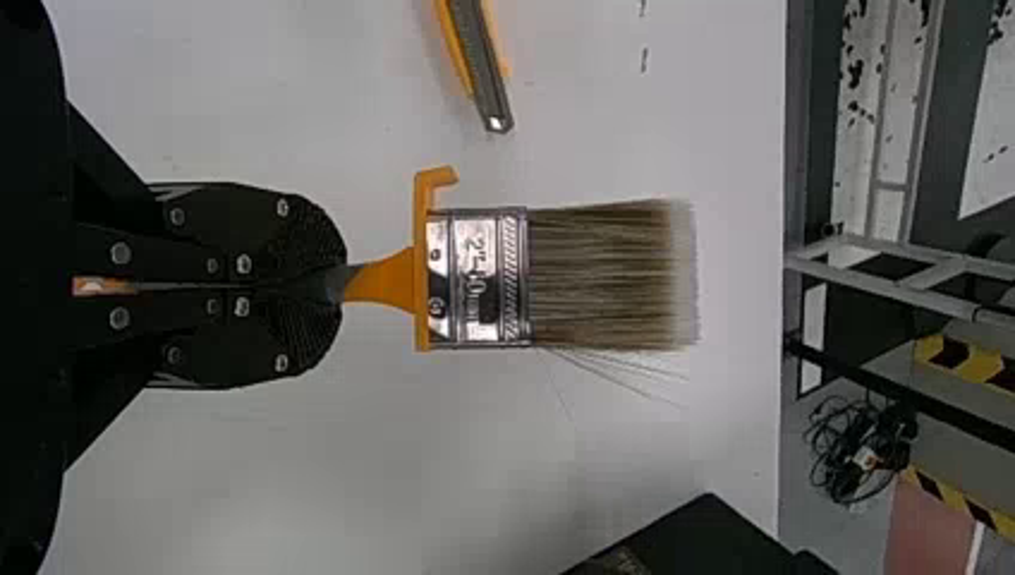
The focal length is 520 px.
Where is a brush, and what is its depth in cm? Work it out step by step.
Location: (561, 279)
Endpoints: (384, 259), (695, 259)
Apparent size = 695 − 384 = 311 px
Actual size ≈ 10.8 cm
Depth = focal length × actual size / apparent size = 520 × 10.8 / 311 = 18.1 cm
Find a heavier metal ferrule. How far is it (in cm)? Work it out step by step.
Location: (477, 238)
Endpoints: (476, 212), (480, 346)
Apparent size = √((480 − 476)² + (346 − 212)²) = 134 px
Actual size ≈ 4.6 cm
Depth = focal length × actual size / apparent size = 520 × 4.6 / 134 = 17.9 cm
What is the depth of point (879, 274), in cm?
182.4
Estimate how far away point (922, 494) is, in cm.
249.2
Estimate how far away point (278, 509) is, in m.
0.34
